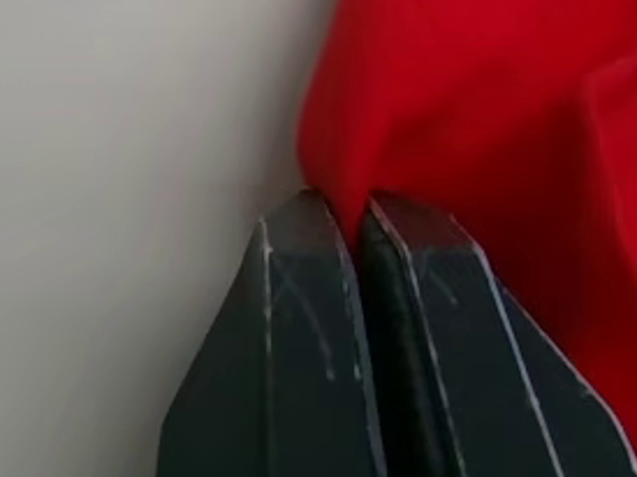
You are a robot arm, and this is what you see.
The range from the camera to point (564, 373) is 6.7 centimeters.
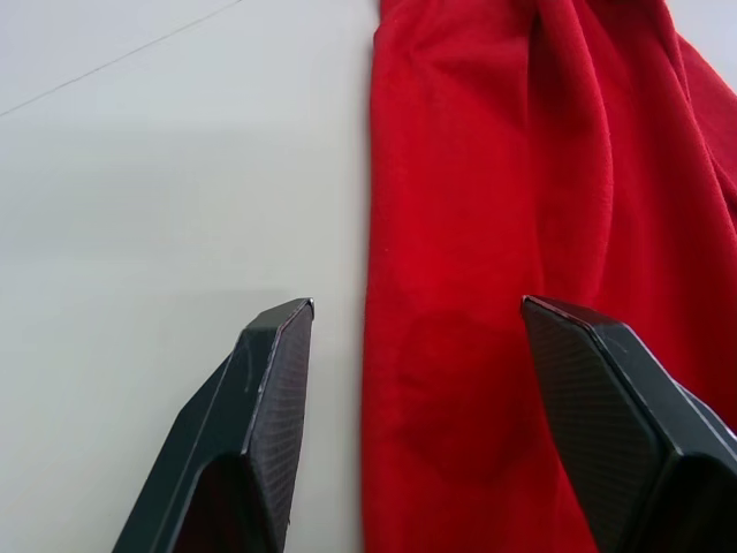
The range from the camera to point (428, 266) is 11.2 centimeters.
